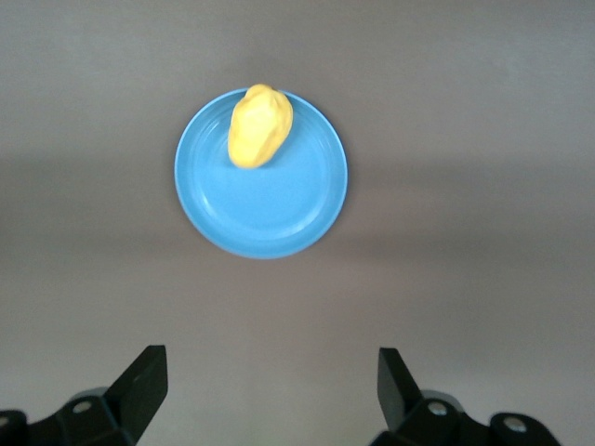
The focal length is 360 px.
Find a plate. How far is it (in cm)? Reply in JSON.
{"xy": [270, 211], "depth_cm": 44.3}
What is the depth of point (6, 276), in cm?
48.7
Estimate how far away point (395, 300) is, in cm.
48.7
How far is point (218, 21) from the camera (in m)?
0.39
